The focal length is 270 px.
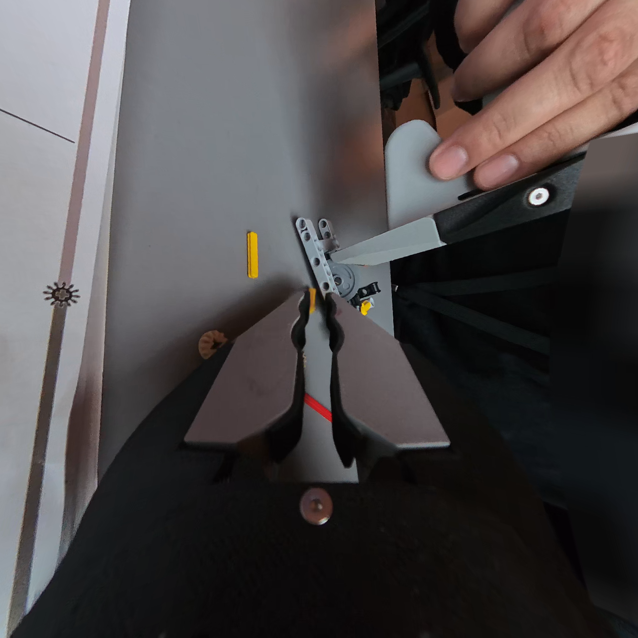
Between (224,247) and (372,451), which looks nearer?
(372,451)

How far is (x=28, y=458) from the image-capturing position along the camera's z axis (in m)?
0.061

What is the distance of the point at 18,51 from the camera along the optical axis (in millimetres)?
67

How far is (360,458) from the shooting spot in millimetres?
73

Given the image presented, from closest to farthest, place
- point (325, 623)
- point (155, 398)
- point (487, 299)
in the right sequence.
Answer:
point (325, 623) → point (155, 398) → point (487, 299)

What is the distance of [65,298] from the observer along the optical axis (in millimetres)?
69

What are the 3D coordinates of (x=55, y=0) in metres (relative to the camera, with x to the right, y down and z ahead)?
(-0.071, -0.086, 0.072)

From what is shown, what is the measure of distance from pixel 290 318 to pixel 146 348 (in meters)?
0.051

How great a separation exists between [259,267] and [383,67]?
1.176 metres

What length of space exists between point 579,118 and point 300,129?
15.6 cm

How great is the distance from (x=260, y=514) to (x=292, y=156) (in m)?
0.193

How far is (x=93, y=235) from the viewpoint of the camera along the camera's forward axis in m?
0.074

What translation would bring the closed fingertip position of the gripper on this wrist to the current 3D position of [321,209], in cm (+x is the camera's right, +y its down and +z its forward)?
(0.2, -6.6, 4.7)

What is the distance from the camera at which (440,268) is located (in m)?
0.316

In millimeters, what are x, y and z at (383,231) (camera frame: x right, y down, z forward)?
(76, -103, 315)

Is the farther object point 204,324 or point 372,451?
point 204,324

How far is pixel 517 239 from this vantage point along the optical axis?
268mm

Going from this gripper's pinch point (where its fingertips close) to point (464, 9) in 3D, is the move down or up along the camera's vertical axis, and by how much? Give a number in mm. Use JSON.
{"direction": "up", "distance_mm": 113}

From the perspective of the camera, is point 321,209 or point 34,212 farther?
point 321,209

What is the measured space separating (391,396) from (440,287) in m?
0.266

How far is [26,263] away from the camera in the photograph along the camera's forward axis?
6.5 centimetres

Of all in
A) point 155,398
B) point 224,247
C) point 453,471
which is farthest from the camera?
point 224,247

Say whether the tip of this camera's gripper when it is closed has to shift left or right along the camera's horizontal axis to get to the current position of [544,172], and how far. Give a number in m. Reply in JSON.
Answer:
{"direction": "right", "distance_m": 0.087}

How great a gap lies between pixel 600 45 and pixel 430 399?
0.405ft

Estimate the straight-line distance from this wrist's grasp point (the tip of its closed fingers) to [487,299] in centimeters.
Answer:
21.4

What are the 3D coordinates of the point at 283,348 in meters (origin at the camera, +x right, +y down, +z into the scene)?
(-0.012, 0.010, 0.093)

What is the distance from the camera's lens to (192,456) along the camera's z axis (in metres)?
0.062
